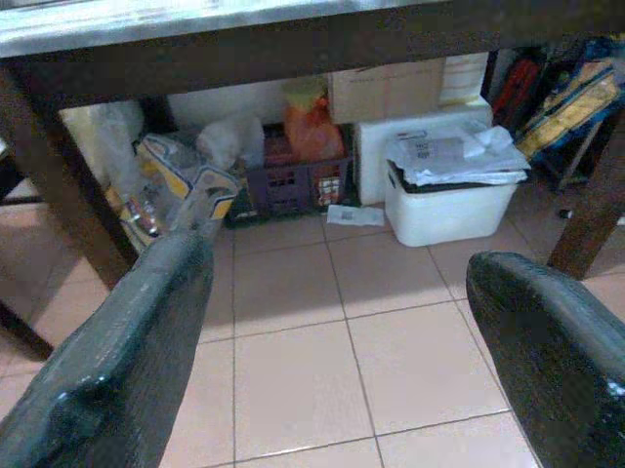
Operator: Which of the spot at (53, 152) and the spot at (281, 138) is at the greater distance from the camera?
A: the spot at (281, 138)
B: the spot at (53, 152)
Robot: A
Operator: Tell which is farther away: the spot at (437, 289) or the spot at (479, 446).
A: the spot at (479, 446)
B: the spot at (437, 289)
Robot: B
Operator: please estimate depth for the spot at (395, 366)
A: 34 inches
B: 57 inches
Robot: A
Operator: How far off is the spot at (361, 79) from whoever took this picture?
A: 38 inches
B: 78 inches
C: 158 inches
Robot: A
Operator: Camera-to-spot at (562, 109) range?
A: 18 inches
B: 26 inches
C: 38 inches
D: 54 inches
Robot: C
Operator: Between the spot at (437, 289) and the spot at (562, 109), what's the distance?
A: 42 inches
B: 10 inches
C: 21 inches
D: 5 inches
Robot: C
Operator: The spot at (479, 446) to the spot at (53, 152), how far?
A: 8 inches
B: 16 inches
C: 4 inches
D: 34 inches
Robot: D
